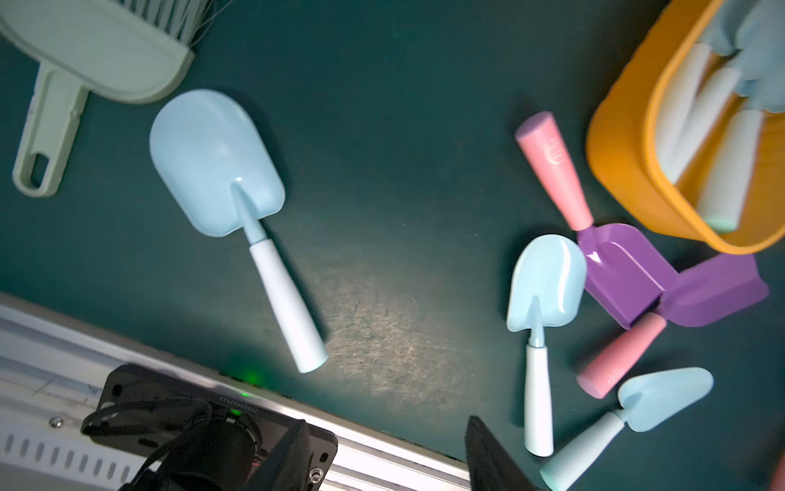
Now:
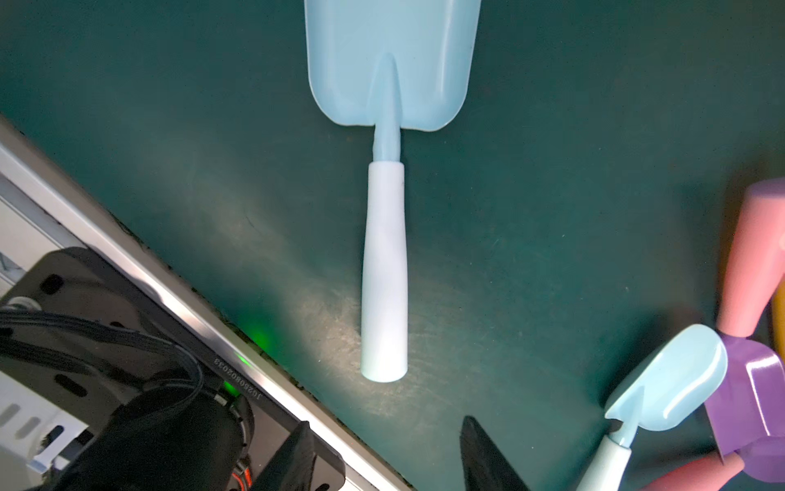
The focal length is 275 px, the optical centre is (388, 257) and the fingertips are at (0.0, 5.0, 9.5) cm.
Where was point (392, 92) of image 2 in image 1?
[243, 203]
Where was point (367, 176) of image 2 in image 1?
[252, 256]
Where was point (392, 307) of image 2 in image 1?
[296, 323]
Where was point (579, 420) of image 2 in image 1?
[505, 340]
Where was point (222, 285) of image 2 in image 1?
[209, 353]
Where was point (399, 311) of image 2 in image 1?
[299, 323]
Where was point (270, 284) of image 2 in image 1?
[236, 341]
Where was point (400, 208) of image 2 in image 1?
[278, 265]
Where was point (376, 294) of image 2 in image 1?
[284, 320]
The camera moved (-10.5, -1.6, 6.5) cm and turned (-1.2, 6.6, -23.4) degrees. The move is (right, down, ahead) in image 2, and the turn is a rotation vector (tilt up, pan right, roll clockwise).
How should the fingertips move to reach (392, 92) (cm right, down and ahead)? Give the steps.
Same point in image 1: (243, 203)
Lens distortion: small
With the camera's turn undone = (243, 203) rotated by (1.2, -6.6, 23.4) degrees = (238, 130)
Shift in x = 238 - 392 = -154 px
Pixels from centre = 238 - 388 = -150 px
Depth = (focal length * move right - pixels from centre * move ahead) / shift = (275 * (-10.5) - (-150) * 6.5) / (-154) = (-2887.5 - (-975)) / (-154) = -1912.5 / (-154) = 12.4 cm
Right of the camera ~ 0.2 cm
Down from the camera ~ -6.9 cm
From the fingertips = (right, down, depth) - fingertips = (0.2, -6.9, 12.4) - (0.0, 5.0, 9.5) = (0.2, -11.9, 2.9) cm
Between the fingers? no
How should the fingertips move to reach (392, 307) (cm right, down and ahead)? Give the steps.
Same point in image 1: (296, 323)
Lens distortion: small
With the camera's turn undone = (296, 323) rotated by (1.2, -6.6, 23.4) degrees = (242, 270)
Shift in x = 242 - 392 = -150 px
Pixels from centre = 242 - 388 = -146 px
Depth = (focal length * move right - pixels from centre * move ahead) / shift = (275 * (-10.5) - (-146) * 6.5) / (-150) = (-2887.5 - (-949)) / (-150) = -1938.5 / (-150) = 12.9 cm
Right of the camera = (x - centre x) * depth / focal length = (392 - 388) * 12.9 / 275 = 0.2 cm
Down from the camera = (y - centre y) * depth / focal length = (307 - 257) * 12.9 / 275 = 2.3 cm
From the fingertips = (right, down, depth) - fingertips = (0.2, 2.3, 12.9) - (0.0, 5.0, 9.5) = (0.2, -2.7, 3.4) cm
Between the fingers? no
